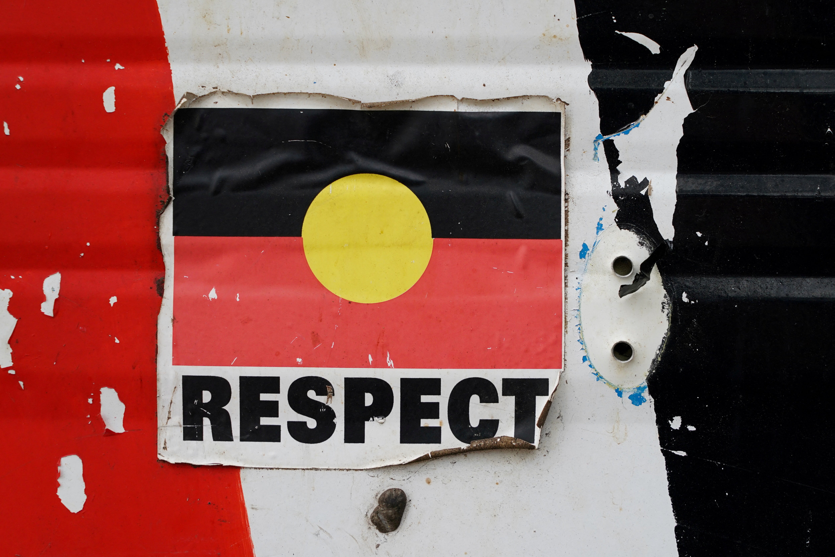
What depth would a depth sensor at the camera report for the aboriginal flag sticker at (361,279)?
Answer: Its depth is about 17.7 cm.
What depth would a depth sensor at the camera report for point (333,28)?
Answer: Its depth is about 17.5 cm.
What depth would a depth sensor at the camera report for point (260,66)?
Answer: Its depth is about 17.7 cm.
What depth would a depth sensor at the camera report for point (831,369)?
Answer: Its depth is about 17.7 cm.
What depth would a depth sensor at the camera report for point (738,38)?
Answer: Its depth is about 17.5 cm.
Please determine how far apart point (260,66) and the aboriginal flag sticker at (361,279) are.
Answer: approx 8.8 cm
